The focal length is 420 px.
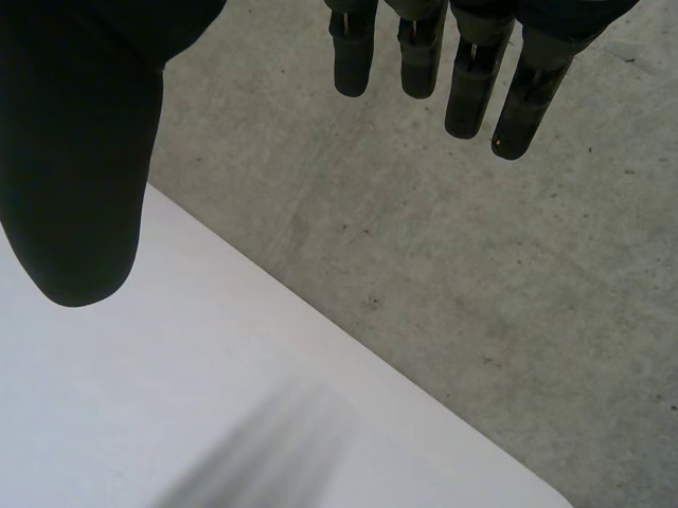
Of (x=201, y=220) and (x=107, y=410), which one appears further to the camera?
(x=201, y=220)

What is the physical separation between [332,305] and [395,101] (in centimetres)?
35.7

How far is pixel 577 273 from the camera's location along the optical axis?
602 millimetres

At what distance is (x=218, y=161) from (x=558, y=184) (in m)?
0.57

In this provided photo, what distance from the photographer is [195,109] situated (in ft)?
2.56

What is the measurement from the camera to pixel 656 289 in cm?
57.0

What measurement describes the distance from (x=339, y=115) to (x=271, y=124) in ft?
0.41

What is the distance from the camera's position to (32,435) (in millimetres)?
310

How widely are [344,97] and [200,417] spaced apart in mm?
523

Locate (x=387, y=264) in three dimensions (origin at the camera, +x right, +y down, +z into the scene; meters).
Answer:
(0.086, 0.023, 0.697)

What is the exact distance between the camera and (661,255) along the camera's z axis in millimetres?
563

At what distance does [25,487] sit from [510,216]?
0.62 m

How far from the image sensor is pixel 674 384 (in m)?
0.58

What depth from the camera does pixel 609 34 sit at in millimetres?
552

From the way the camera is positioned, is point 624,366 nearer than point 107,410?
No

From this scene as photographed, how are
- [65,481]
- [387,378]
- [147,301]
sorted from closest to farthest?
[65,481], [147,301], [387,378]

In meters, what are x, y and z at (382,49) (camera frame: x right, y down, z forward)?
(0.075, -0.318, 0.655)

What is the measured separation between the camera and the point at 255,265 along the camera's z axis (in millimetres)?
772

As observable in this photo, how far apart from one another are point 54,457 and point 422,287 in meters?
0.52

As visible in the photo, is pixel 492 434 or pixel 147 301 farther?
pixel 492 434

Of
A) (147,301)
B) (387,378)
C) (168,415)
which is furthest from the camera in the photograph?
(387,378)

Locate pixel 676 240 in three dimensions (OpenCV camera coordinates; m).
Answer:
(0.458, -0.013, 0.555)

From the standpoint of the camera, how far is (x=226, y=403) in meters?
0.43
